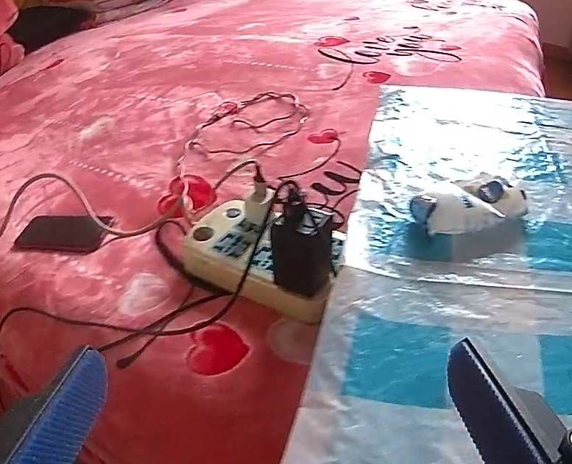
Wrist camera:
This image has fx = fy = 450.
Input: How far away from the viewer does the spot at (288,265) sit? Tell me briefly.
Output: Estimated at 36cm.
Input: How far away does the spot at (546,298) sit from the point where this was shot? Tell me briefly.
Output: I'd say 26cm.
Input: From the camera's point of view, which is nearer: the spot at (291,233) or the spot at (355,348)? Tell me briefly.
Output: The nearer one is the spot at (355,348).
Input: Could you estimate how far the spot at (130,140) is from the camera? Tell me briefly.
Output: It's about 73cm away.
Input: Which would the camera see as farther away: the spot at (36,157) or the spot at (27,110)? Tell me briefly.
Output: The spot at (27,110), I'd say.
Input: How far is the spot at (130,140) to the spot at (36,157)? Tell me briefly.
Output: About 20cm.
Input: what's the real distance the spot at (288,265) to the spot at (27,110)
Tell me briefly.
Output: Around 95cm.
